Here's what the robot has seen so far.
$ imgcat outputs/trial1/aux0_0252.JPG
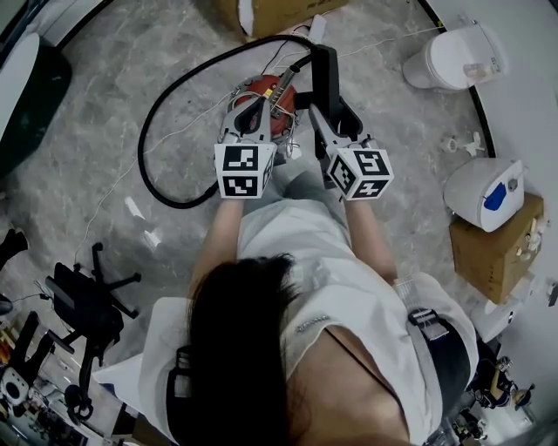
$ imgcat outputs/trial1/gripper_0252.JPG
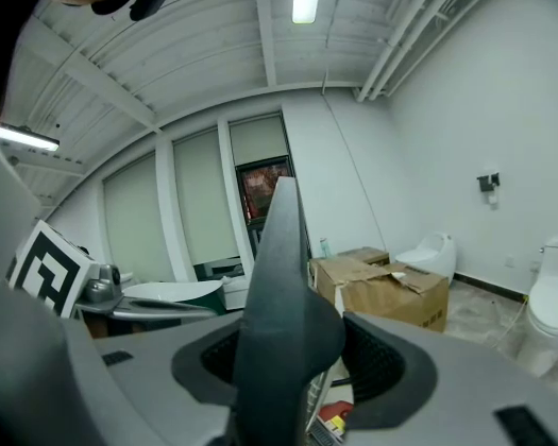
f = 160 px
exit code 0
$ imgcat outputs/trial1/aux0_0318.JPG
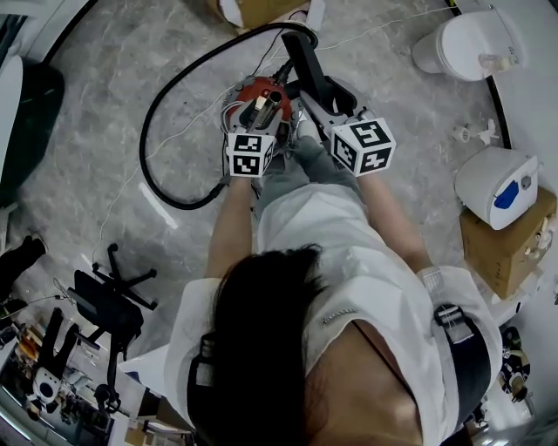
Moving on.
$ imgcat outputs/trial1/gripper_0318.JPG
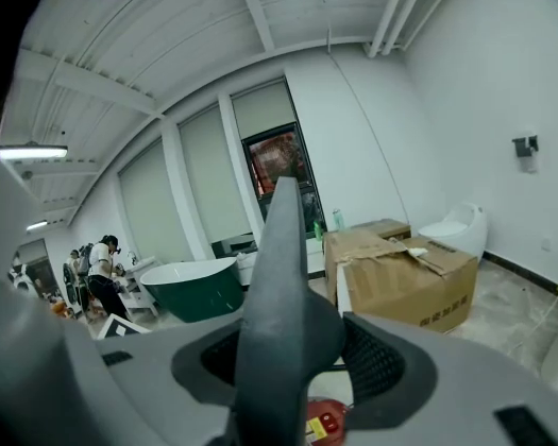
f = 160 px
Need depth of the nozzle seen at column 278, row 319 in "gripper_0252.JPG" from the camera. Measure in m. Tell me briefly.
It's roughly 0.073 meters from the lens.

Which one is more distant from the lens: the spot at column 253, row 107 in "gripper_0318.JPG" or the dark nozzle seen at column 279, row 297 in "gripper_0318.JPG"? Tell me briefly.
The spot at column 253, row 107 in "gripper_0318.JPG" sits farther back.

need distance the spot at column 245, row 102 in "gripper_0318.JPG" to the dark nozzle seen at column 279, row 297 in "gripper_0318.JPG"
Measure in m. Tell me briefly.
I'd say 2.380 meters.

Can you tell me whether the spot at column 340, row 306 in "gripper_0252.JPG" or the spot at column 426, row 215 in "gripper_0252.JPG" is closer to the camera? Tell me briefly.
That would be the spot at column 340, row 306 in "gripper_0252.JPG".

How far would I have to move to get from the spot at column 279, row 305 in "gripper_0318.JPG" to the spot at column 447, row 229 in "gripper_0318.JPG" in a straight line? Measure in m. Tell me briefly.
They're about 1.575 meters apart.

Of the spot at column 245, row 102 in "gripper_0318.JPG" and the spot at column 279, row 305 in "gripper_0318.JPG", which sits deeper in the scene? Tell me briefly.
The spot at column 245, row 102 in "gripper_0318.JPG" is further.

